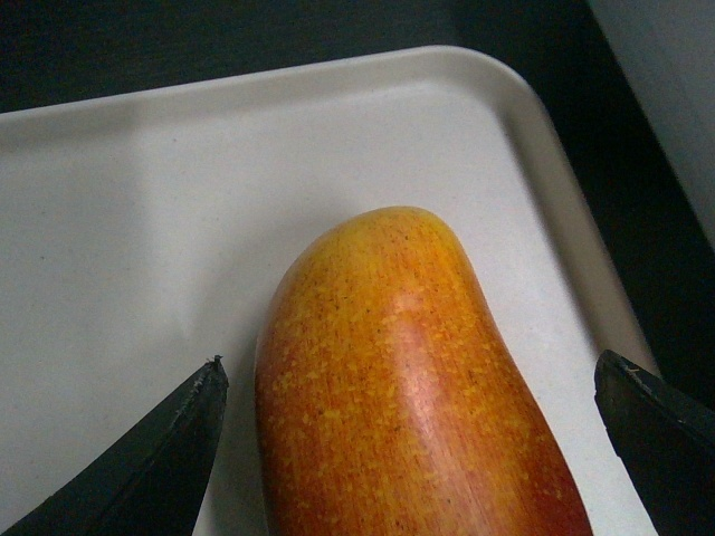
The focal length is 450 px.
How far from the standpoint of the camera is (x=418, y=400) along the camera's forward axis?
7.4 centimetres

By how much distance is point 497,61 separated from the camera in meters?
0.14

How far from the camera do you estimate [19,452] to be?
0.11 metres

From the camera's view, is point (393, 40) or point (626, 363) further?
point (393, 40)

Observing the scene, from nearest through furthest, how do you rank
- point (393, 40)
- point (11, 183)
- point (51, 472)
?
point (51, 472), point (11, 183), point (393, 40)

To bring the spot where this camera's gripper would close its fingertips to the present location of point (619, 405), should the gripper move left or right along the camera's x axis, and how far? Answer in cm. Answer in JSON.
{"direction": "right", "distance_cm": 4.2}

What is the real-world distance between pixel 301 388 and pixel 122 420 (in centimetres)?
6.6

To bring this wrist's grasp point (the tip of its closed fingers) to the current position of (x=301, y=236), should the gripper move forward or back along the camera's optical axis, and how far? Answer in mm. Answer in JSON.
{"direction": "forward", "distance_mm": 34}

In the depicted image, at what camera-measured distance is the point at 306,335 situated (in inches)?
3.25

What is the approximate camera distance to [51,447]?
0.373 feet

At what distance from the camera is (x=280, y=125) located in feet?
0.47

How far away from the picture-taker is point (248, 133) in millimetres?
142

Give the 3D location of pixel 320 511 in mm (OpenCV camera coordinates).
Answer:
(-8, 38, 72)

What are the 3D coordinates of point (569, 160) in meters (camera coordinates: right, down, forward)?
(0.066, -0.038, 0.147)

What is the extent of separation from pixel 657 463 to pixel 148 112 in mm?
160

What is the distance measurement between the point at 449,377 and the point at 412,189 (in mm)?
77

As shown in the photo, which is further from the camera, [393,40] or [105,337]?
[393,40]

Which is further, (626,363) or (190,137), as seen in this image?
(190,137)

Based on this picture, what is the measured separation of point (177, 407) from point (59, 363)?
0.202 feet

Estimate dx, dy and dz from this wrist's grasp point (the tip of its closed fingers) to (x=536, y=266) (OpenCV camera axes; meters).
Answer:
(0.042, -0.026, 0.035)

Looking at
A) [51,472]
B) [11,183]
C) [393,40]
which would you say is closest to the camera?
[51,472]

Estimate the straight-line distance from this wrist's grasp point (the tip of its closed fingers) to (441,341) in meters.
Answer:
0.02

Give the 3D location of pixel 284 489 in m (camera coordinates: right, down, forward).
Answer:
(-0.015, 0.037, 0.078)

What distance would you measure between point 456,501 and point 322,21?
15.7 centimetres

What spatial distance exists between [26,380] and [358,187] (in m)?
0.11

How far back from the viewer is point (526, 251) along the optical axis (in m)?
0.14

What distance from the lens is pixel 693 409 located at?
77mm
